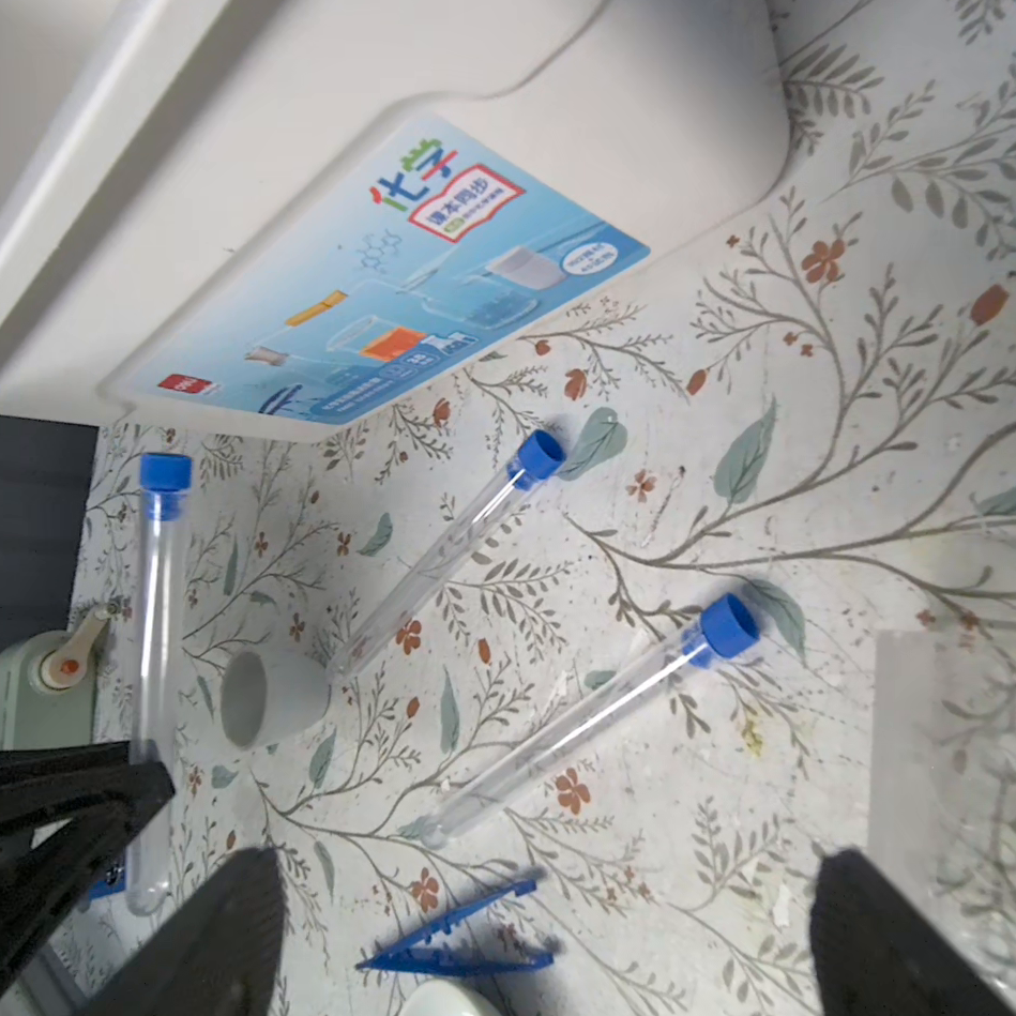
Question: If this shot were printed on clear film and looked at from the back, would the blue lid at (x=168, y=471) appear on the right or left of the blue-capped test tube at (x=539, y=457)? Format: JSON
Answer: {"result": "right"}

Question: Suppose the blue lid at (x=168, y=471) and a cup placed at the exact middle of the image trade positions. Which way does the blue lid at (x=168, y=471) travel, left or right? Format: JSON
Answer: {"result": "right"}

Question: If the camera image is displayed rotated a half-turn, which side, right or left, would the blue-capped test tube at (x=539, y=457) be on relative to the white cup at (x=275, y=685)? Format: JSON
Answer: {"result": "left"}

